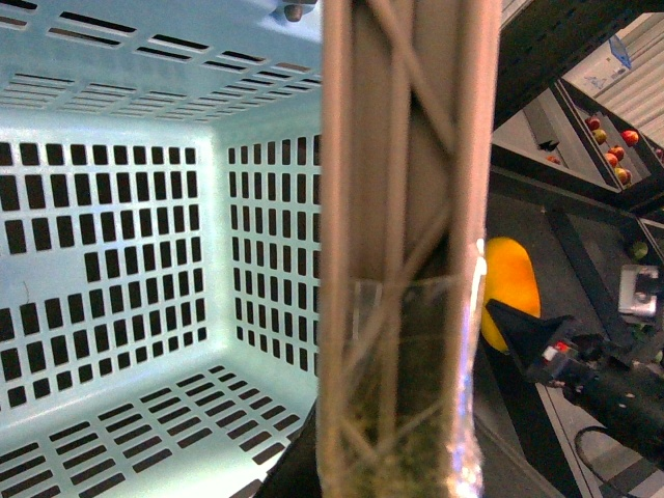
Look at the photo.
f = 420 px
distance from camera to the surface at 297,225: 305 mm
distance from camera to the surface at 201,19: 143 mm
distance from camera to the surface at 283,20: 152 mm
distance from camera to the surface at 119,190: 297 mm
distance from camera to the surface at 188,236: 345 mm
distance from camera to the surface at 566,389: 363 mm
